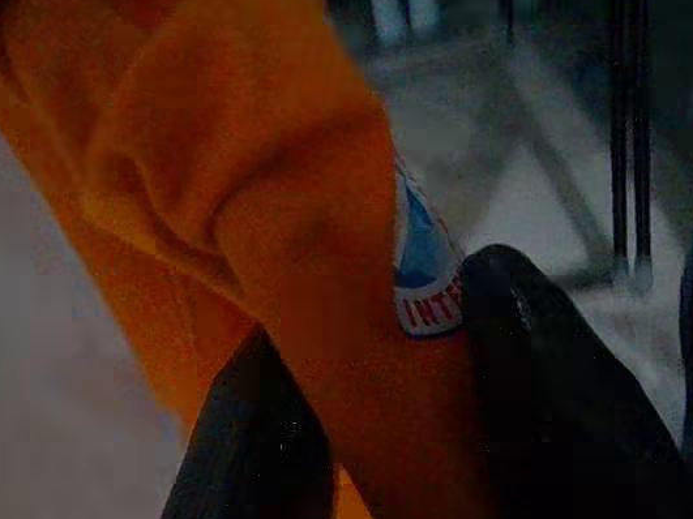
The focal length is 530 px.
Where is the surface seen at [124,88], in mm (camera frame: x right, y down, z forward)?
(-28, -21, 67)

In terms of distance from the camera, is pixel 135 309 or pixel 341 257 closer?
pixel 341 257

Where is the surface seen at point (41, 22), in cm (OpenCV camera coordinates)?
(-4.1, -3.2, 7.1)

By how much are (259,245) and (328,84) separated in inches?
0.89

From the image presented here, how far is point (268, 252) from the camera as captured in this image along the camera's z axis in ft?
0.212

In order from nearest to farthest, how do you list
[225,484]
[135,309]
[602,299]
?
[225,484], [135,309], [602,299]

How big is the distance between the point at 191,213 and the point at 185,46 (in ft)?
0.068

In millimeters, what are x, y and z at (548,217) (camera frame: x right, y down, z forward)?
(325, -68, 842)

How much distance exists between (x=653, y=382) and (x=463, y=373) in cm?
72.7

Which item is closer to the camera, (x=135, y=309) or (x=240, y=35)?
(x=240, y=35)

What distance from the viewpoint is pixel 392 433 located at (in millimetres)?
66

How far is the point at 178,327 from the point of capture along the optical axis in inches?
4.06

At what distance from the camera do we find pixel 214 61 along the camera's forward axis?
65mm

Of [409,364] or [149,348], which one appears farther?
[149,348]

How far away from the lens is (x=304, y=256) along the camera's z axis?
6.5cm

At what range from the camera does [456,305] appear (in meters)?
0.076

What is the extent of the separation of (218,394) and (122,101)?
3.8 cm

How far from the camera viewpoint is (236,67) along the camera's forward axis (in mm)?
65

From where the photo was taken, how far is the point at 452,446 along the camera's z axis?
68 mm

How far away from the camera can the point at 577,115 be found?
0.931 m

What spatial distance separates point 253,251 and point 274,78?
22mm

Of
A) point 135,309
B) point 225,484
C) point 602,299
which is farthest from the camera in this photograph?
point 602,299
